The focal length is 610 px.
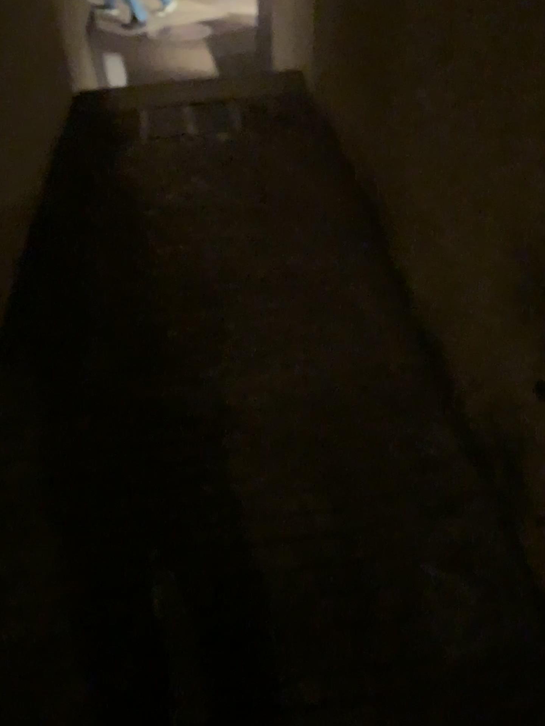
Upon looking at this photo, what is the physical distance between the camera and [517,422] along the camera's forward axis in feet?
4.22

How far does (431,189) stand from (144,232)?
116 centimetres

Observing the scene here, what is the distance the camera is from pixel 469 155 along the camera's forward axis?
4.34 feet

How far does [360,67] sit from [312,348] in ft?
3.43

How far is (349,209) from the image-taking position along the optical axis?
2395 millimetres

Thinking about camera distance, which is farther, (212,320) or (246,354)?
(212,320)

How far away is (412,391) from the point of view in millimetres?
1698

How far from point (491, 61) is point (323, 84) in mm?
1754

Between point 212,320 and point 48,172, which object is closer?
point 212,320

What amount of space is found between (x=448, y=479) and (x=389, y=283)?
0.78 meters

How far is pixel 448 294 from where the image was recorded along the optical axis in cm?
156

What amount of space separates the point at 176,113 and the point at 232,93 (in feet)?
1.24

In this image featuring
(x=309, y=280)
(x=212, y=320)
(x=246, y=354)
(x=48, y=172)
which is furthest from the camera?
(x=48, y=172)

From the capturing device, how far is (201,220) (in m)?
2.38

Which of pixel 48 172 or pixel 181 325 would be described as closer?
pixel 181 325

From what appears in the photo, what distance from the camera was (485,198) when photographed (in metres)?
1.27

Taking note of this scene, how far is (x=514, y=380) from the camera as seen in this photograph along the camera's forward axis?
4.16 ft

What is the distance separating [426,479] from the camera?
1483mm

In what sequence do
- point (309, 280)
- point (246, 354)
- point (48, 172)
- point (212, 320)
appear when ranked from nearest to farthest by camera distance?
point (246, 354) → point (212, 320) → point (309, 280) → point (48, 172)

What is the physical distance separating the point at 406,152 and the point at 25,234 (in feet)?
4.63

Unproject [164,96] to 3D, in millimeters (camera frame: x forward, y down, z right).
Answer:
(3379, -1481, -598)

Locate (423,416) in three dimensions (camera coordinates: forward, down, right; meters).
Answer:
(1.63, 0.14, 0.40)

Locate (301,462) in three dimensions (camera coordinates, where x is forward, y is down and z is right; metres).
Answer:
(1.53, 0.25, 0.07)
